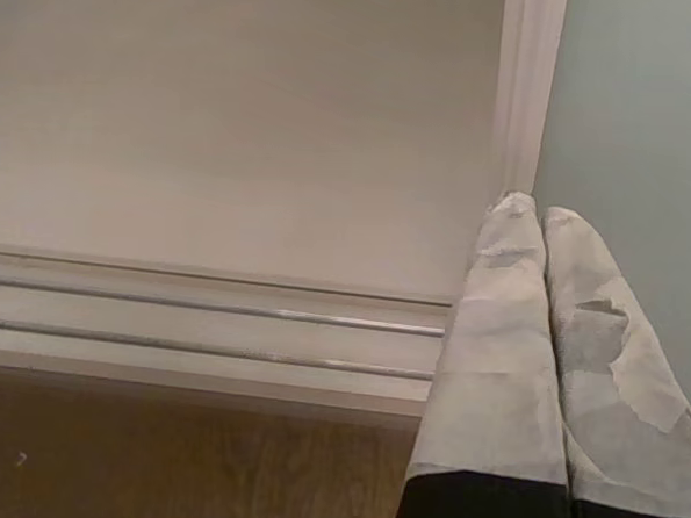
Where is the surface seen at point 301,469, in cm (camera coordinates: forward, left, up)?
(71.1, 3.8, -19.7)

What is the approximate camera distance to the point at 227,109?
801 millimetres

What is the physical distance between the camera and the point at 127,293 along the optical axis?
73.3cm

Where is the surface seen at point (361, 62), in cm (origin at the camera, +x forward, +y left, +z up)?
(81.1, -2.0, 21.1)

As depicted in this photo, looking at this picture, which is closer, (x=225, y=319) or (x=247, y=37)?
(x=225, y=319)

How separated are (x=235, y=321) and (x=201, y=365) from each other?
0.049 m

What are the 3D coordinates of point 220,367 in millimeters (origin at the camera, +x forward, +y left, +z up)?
(693, 108, -97)

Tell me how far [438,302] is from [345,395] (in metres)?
0.118

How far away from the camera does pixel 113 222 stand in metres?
0.759

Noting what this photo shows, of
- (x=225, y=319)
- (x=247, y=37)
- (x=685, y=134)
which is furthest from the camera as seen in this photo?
(x=247, y=37)

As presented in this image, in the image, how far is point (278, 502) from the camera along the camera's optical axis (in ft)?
2.301

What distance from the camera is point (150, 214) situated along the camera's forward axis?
0.758 metres

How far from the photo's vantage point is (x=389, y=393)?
2.181 ft

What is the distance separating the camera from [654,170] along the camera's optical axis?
0.960 feet

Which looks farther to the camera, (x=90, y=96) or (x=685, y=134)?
(x=90, y=96)

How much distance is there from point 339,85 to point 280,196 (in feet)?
0.470

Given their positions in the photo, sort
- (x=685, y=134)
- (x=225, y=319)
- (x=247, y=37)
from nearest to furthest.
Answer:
(x=685, y=134)
(x=225, y=319)
(x=247, y=37)

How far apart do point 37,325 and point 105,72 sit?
0.279m

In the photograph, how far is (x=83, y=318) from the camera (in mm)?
727

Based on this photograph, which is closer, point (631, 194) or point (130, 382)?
point (631, 194)

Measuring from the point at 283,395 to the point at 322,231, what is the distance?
0.520 feet

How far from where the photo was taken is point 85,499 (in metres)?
0.724

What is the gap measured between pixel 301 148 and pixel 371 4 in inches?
7.93
